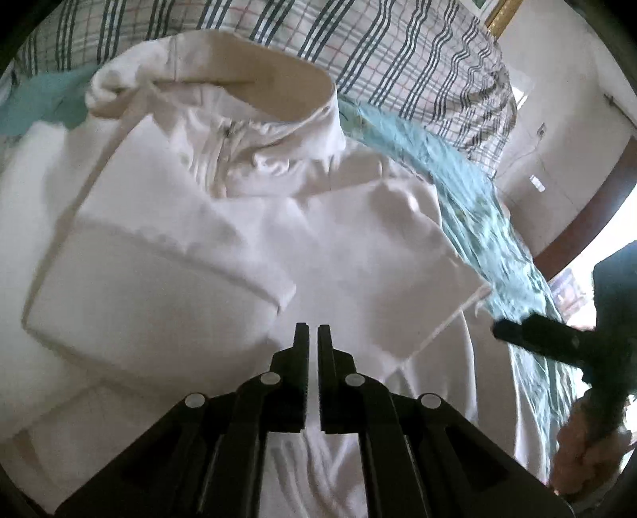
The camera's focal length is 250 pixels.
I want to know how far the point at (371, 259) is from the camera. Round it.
20 cm
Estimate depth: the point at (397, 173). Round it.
28 cm
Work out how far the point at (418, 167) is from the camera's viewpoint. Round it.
35 cm
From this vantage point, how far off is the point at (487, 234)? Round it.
38 cm
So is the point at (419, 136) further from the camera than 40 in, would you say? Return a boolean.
false
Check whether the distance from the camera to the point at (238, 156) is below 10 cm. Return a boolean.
false
